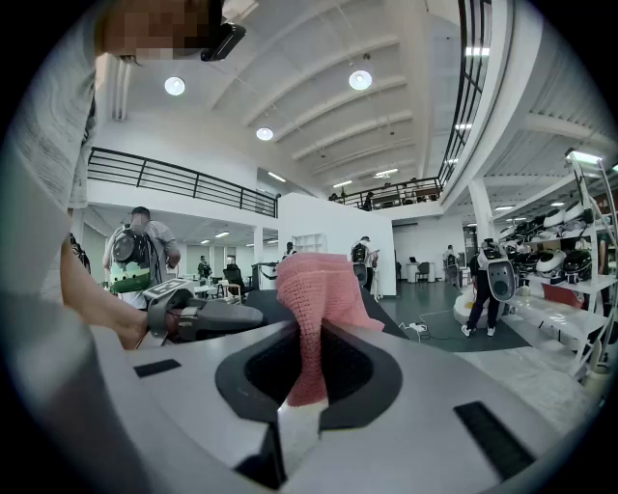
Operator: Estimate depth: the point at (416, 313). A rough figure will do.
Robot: I'd estimate 221 centimeters.
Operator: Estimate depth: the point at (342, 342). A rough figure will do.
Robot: I'd estimate 7 centimeters.
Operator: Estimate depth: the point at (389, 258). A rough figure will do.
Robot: I'd estimate 342 centimeters.
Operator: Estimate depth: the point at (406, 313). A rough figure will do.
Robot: I'd estimate 230 centimeters.
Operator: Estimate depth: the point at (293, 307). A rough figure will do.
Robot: I'd estimate 10 centimeters.
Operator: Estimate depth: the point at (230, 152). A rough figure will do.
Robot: I'd estimate 368 centimeters.
